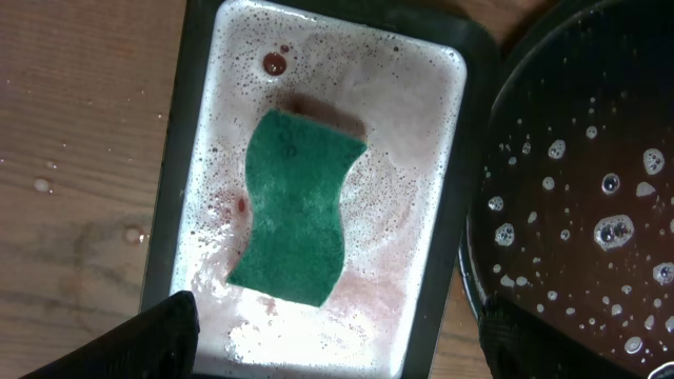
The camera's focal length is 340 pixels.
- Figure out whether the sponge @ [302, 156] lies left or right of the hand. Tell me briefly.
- Hmm, left.
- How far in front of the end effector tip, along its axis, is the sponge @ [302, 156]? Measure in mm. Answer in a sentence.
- I'd say 127 mm.
